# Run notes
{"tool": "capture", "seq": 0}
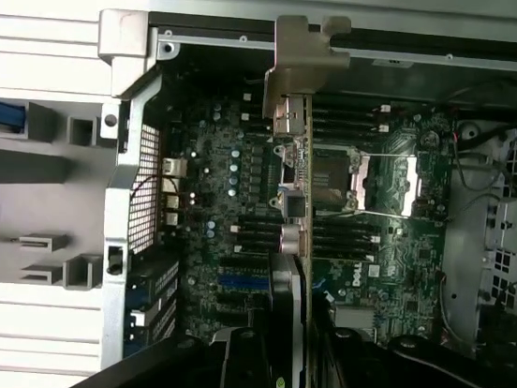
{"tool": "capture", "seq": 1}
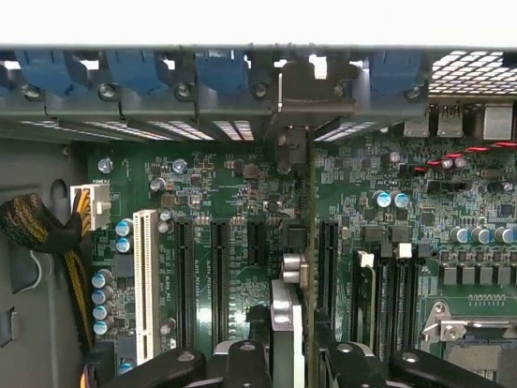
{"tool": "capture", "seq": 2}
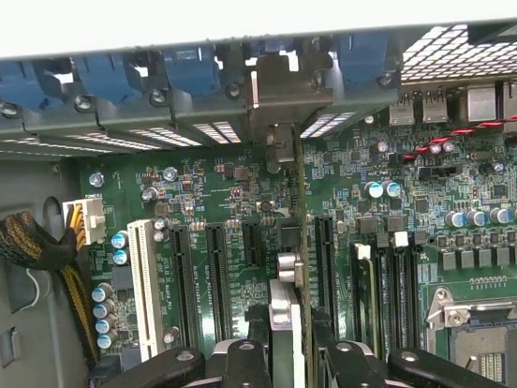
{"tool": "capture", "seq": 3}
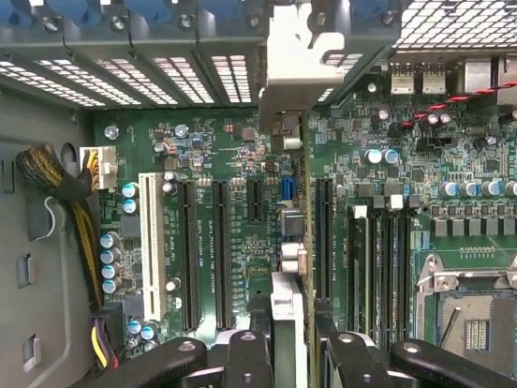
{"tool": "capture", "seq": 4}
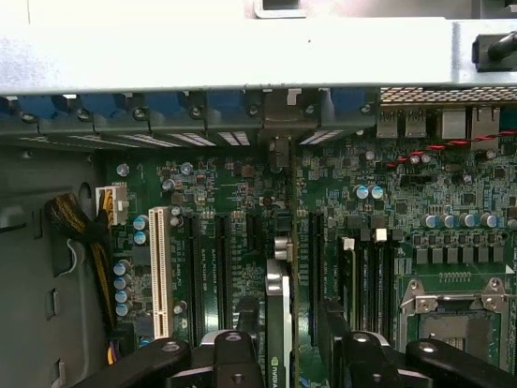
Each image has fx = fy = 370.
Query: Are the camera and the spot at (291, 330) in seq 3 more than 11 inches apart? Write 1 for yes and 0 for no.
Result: 0
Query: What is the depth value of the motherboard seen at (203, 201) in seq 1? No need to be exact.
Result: 8 inches.
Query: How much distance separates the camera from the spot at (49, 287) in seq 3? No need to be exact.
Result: 7 inches.
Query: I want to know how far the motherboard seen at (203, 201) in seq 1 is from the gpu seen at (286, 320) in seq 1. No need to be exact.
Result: 4 inches.
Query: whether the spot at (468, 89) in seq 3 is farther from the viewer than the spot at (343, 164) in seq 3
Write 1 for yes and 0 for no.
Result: 0
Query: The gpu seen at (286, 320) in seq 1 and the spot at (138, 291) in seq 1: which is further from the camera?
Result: The spot at (138, 291) in seq 1.
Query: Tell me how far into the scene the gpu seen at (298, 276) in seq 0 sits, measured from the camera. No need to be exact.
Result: 6 inches.
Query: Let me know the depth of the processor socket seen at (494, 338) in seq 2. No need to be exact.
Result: 8 inches.
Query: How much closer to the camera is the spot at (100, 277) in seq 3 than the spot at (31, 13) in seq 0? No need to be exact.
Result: 8 inches.
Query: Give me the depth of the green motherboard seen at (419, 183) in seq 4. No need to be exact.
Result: 9 inches.
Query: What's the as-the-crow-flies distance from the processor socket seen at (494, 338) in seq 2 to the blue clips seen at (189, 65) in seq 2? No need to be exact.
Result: 9 inches.
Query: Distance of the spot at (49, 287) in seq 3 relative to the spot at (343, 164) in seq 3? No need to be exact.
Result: 7 inches.
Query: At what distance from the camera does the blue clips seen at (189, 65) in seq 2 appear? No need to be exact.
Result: 3 inches.
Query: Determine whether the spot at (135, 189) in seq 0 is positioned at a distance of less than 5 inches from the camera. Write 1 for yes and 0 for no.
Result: 0
